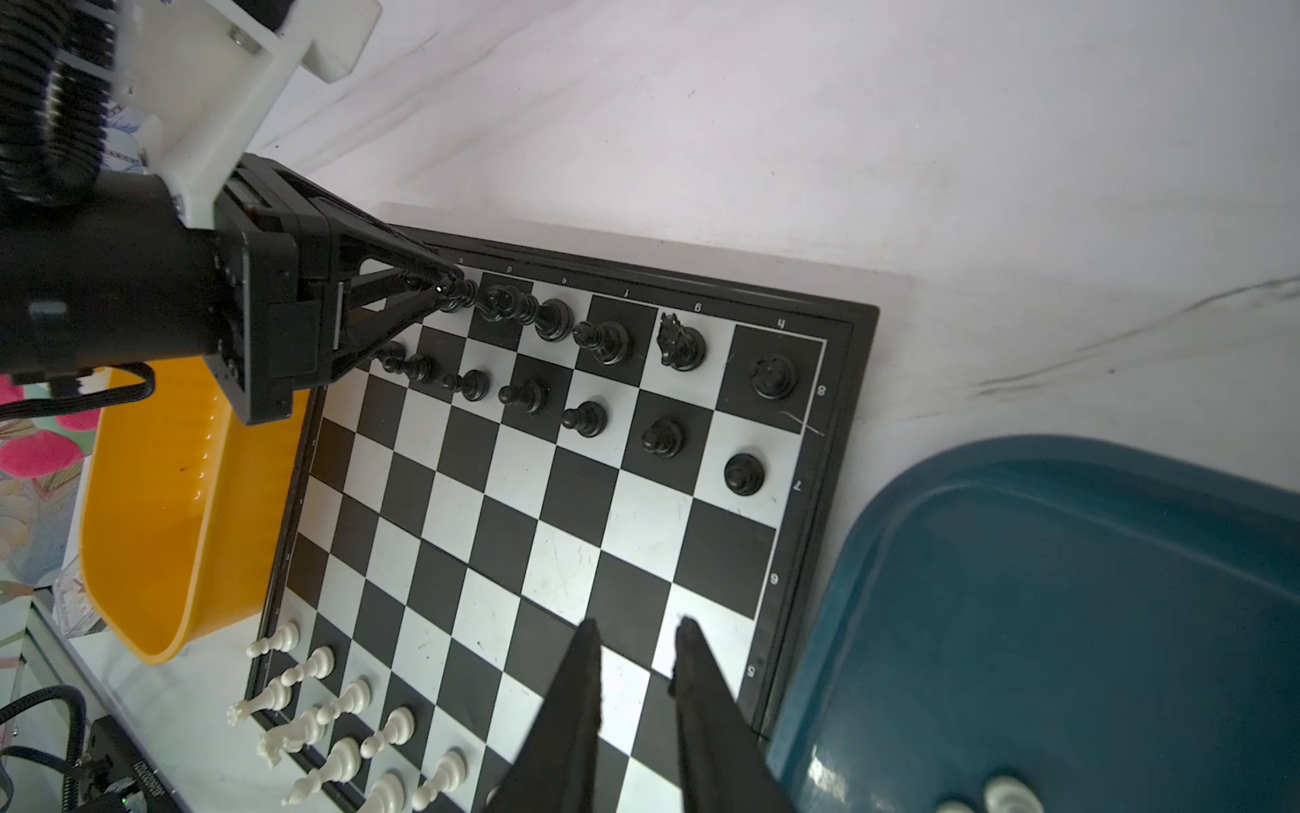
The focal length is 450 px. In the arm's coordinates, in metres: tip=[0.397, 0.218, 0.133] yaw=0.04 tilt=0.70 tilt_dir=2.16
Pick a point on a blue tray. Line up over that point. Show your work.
Blue tray: pixel (1055, 598)
Where the gripper would land: (727, 544)
Error right in the image: about 0.109 m
Error up in the image: about -0.011 m
Image right, in the arm's axes = (cos(yaw), sin(yaw)) = (cos(0.04), sin(0.04)) = (0.999, 0.040)
Image up, in the arm's axes = (-sin(yaw), cos(yaw)) = (-0.040, 0.999)
Move = error right * image right + error up * image up = 0.109 * (0.999, 0.040) + (-0.011) * (-0.040, 0.999) = (0.109, -0.007) m
New position = tip + move = (0.397, 0.218) + (0.109, -0.007) = (0.506, 0.211) m
Distance to move = sqrt(0.109^2 + (-0.007)^2) = 0.109 m
Lined up to begin with (within 0.02 m)? 0.109 >= 0.02, so no
